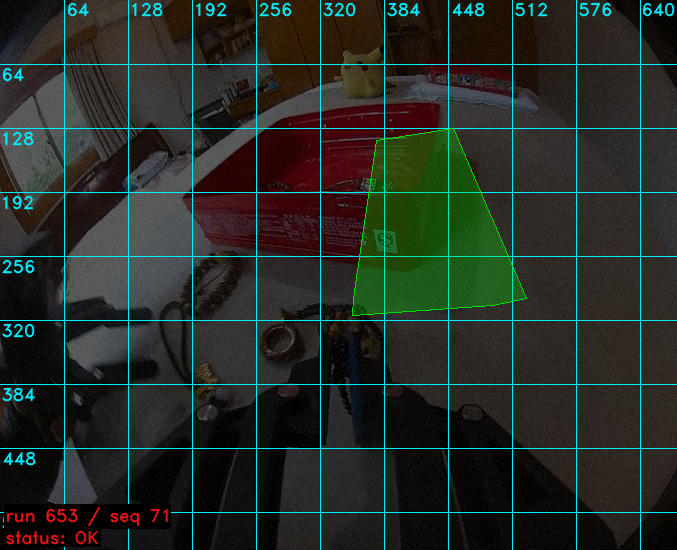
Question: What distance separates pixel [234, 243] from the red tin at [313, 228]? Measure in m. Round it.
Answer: Approx. 0.11 m.

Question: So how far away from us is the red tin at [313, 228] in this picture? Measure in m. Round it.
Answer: Approx. 0.19 m.

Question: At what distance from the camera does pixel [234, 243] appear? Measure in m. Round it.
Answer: Approx. 0.26 m.

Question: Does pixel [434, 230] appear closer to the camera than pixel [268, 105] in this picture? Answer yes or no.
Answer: Yes.

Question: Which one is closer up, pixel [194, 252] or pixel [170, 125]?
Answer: Pixel [194, 252].

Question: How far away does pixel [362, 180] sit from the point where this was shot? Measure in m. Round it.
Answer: Approx. 0.26 m.

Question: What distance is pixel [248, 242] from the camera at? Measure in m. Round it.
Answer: Approx. 0.24 m.

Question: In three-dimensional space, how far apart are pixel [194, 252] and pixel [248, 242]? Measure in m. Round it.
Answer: Approx. 0.09 m.

